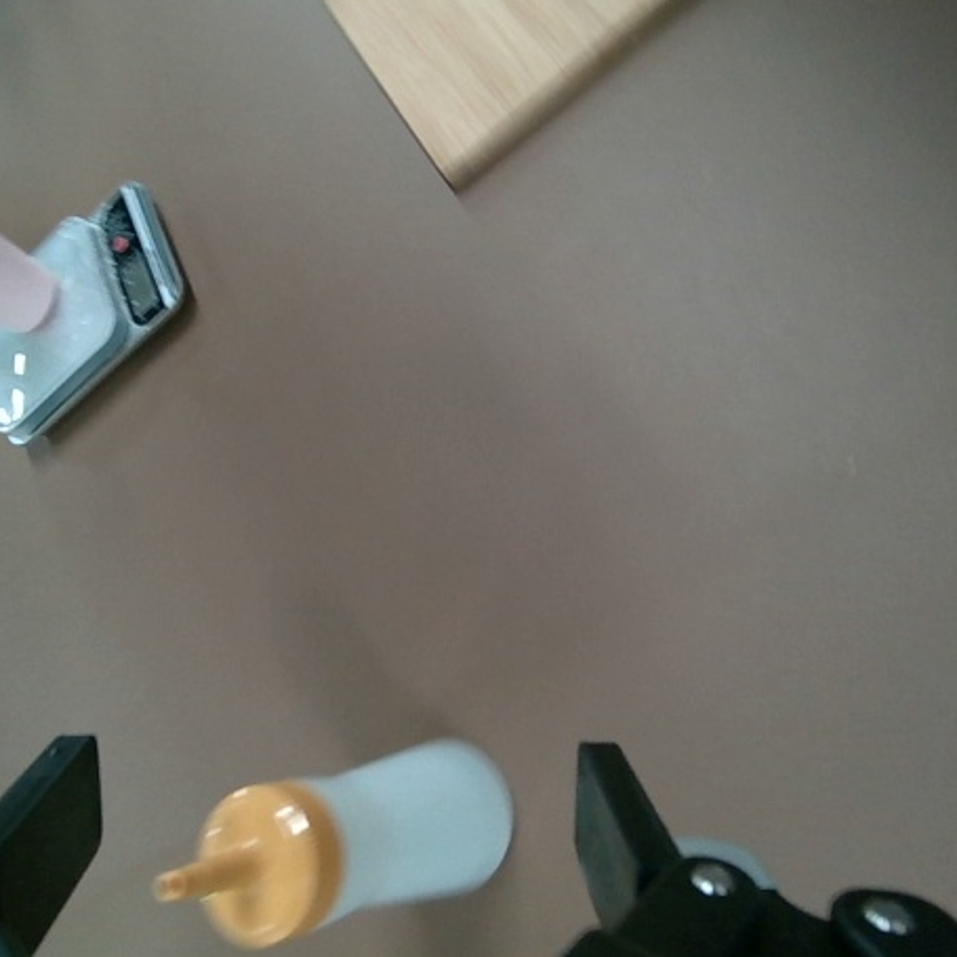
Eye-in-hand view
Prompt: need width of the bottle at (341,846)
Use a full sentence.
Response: From the image, the width of the bottle at (341,846) is estimated at 0.052 m.

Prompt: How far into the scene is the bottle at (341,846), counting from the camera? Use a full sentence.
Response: Seen from the camera, the bottle at (341,846) lies at a depth of 0.306 m.

